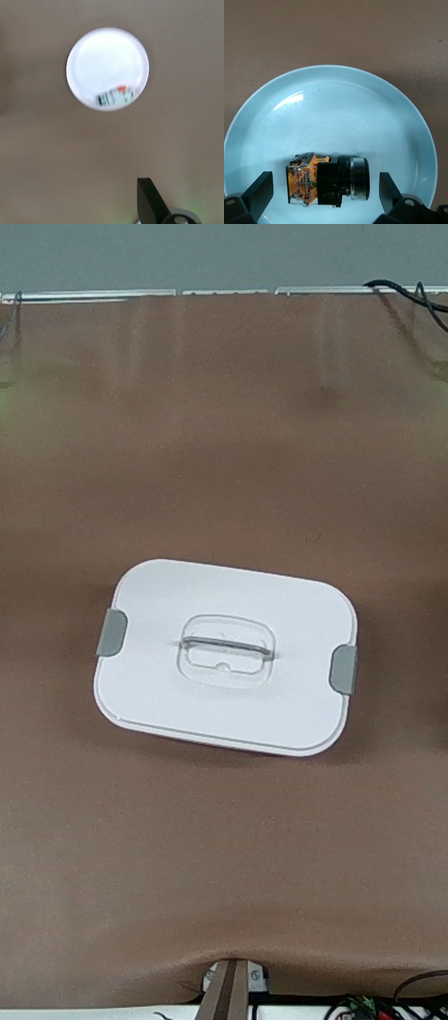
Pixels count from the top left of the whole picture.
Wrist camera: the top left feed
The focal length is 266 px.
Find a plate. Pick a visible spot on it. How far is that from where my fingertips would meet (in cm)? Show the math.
Where the fingertips would meet: at (59, 183), depth ≈ 16.4 cm
Plate: at (106, 59), depth ≈ 59.5 cm
Forward = object depth - fingertip depth = 59.5 - 16.4 = 43.1 cm
Right of the fingertips ≈ 7.7 cm
Down from the fingertips ≈ -12.3 cm
Total distance = √(forward² + right² + down²) = √(43.1² + 7.7² + (-12.3)²) = 45.5 cm
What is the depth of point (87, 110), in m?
0.64
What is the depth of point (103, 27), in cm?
58.3
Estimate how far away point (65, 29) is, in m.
0.59
